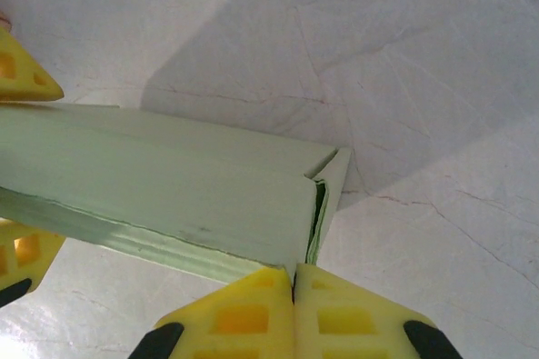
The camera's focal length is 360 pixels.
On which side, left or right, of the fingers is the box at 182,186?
left

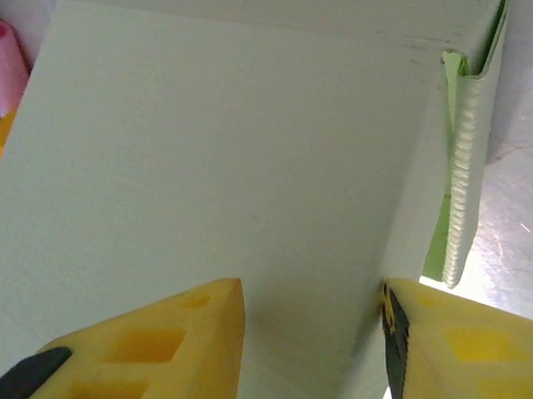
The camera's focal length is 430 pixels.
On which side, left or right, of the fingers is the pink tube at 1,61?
left

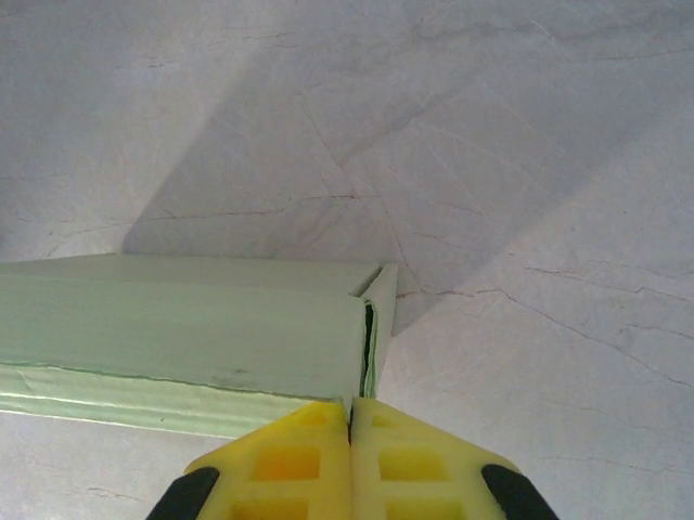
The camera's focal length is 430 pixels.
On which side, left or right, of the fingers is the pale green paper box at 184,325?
left

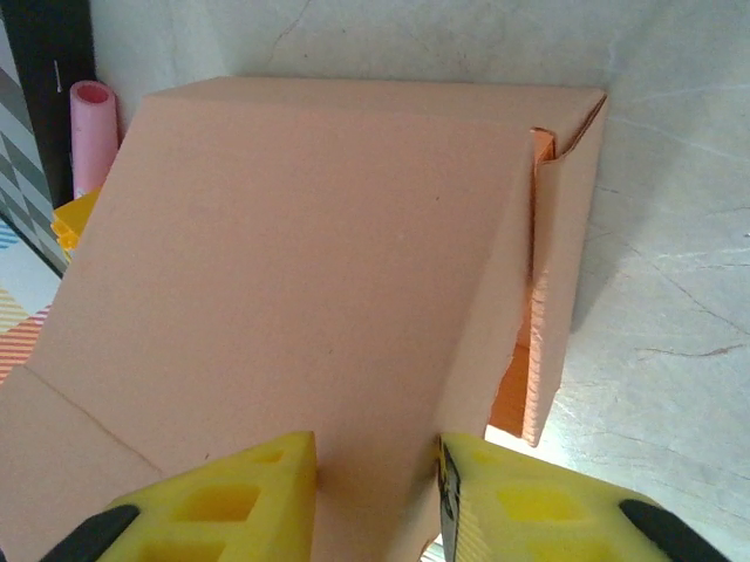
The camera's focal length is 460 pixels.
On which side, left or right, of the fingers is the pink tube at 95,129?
left

